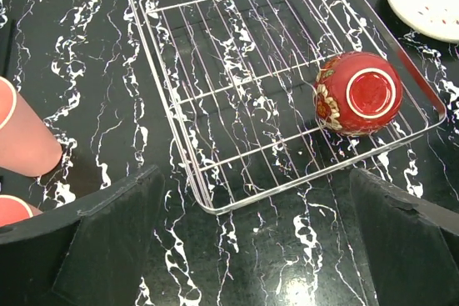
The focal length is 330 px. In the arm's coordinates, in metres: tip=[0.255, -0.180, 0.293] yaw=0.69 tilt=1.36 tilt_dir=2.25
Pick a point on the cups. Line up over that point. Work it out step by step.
Cups: pixel (18, 132)
Going straight down, the gripper lands at: (245, 259)
Error right in the picture ≈ -0.252 m
Error up in the picture ≈ 0.111 m
Picture right, in the arm's axes = (cos(yaw), sin(yaw)) = (cos(0.69), sin(0.69)) = (0.771, 0.637)
Picture up, in the arm's axes = (-sin(yaw), cos(yaw)) = (-0.637, 0.771)
Move = error right × picture right + error up × picture up = -0.252 × (0.771, 0.637) + 0.111 × (-0.637, 0.771) = (-0.265, -0.075) m
Goal = tip + move = (0.255, -0.180) + (-0.265, -0.075) = (-0.010, -0.255) m
Length of the move = √((-0.265)² + (-0.075)²) = 0.275 m
Lined up before the move (within 0.02 m)? 0.275 ≥ 0.02, so no
